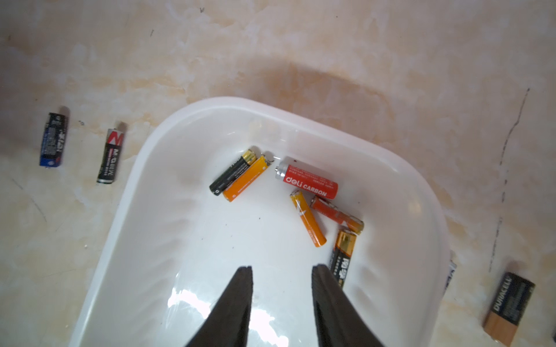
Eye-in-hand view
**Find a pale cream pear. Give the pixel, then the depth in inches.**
Not visible

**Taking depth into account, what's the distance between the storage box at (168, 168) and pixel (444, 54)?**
Approx. 9.3 inches

